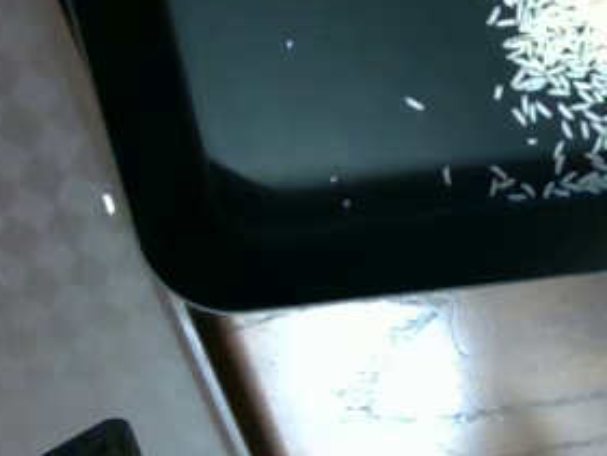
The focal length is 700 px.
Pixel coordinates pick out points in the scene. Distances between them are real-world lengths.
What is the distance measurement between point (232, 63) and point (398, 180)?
6.3 centimetres

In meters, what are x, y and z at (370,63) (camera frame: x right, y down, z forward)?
(0.022, -0.051, 0.218)

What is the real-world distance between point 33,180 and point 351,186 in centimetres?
10.4

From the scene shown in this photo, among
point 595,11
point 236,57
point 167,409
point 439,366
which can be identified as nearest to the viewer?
point 595,11

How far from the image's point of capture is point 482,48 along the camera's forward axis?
21.0cm

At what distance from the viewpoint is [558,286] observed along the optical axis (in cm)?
23.6

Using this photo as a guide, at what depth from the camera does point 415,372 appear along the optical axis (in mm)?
257

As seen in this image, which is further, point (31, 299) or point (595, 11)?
point (31, 299)

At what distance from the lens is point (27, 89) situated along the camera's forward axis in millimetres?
241

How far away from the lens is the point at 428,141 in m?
0.223

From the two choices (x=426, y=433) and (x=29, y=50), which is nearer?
(x=29, y=50)

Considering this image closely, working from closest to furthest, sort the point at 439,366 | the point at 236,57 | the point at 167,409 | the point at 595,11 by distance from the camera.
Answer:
the point at 595,11 < the point at 236,57 < the point at 439,366 < the point at 167,409

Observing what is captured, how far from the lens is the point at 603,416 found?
250 millimetres

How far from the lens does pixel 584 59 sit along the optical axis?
20.4cm

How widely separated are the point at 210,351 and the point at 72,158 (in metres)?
0.081

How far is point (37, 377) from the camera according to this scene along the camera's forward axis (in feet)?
0.915

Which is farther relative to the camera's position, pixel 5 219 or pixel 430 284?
pixel 5 219

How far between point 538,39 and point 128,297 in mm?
164

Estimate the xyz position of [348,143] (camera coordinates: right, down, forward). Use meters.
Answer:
(0.016, -0.027, 0.228)

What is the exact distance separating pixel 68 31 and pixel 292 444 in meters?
0.164

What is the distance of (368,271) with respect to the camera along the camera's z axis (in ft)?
0.705

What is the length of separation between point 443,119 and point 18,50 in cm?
13.3

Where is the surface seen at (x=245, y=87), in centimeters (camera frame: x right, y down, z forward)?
(-1.7, -4.4, 22.8)
